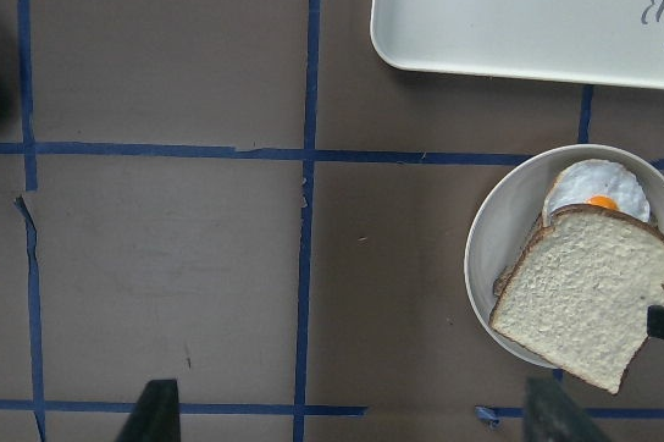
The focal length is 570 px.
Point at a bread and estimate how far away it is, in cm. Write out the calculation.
Pixel: (585, 280)
Endpoints: (547, 360), (629, 216)
Span in pixels = sqrt((629 - 547)**2 + (360 - 216)**2) = 166 px
Real span ~ 13.8 cm
Distance = focal length * real span / span in pixels = 570 * 13.8 / 166 = 47.4 cm
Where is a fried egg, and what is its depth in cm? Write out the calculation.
Pixel: (601, 182)
Endpoints: (549, 193), (642, 189)
Span in pixels = sqrt((642 - 549)**2 + (193 - 189)**2) = 93 px
Real span ~ 8.1 cm
Distance = focal length * real span / span in pixels = 570 * 8.1 / 93 = 49.6 cm
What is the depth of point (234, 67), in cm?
47.9
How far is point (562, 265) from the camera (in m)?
0.475
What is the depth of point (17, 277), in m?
0.500
